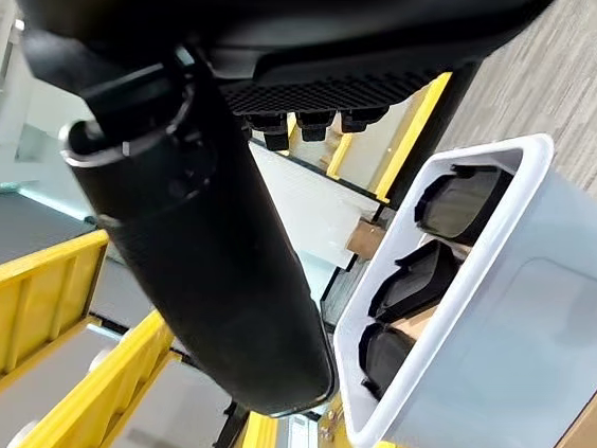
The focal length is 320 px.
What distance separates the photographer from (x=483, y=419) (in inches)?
19.16

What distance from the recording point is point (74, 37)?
4.7 cm

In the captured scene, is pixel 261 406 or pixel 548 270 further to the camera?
pixel 548 270

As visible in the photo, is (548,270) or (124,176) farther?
(548,270)

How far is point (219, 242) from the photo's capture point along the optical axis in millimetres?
70

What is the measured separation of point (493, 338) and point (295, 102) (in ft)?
1.66

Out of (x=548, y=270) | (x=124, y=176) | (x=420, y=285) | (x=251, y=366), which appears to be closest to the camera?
(x=124, y=176)

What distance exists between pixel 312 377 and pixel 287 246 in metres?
0.04

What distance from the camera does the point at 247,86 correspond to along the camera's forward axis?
2.61 inches

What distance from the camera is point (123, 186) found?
0.201 feet

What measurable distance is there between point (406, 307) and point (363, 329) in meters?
0.20

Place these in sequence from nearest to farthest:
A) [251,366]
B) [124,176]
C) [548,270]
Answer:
[124,176] < [251,366] < [548,270]

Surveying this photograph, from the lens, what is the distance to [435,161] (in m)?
0.71

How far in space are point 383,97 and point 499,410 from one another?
22.92 inches

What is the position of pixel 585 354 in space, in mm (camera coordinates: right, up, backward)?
(413, -188, -479)

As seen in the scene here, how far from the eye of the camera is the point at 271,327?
8.2 centimetres

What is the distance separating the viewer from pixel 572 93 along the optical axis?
1091mm

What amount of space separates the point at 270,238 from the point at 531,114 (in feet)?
5.01

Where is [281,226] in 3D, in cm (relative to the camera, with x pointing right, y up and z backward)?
(-0.5, 0.0, -8.2)

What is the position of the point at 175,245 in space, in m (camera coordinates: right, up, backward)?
(-0.027, -0.005, -0.069)

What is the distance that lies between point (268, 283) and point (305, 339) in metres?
0.02

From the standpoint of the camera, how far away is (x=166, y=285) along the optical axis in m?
0.07

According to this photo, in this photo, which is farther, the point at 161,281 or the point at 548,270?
the point at 548,270
